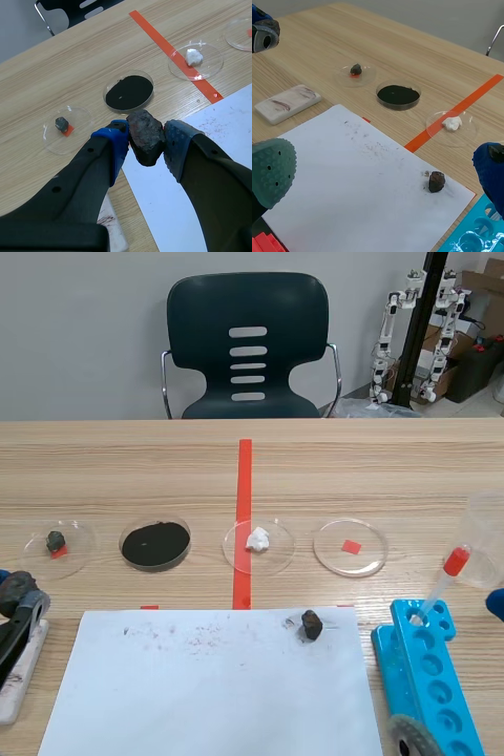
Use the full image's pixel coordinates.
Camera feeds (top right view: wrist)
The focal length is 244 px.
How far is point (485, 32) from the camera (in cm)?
111.1
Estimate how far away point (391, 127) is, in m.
0.419
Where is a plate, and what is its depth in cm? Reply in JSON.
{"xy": [288, 102], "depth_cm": 43.0}
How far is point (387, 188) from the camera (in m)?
0.335
